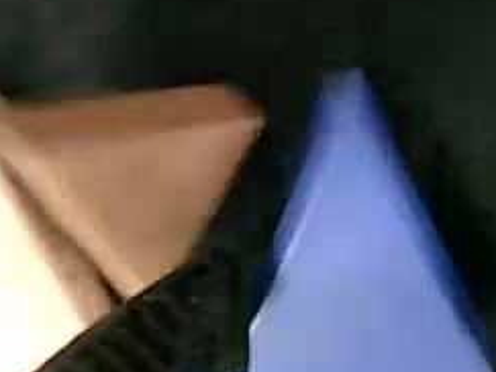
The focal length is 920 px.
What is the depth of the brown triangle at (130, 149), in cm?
11.8
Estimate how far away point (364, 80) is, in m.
0.112
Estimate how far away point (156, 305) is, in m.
0.113
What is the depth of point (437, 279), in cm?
12.1
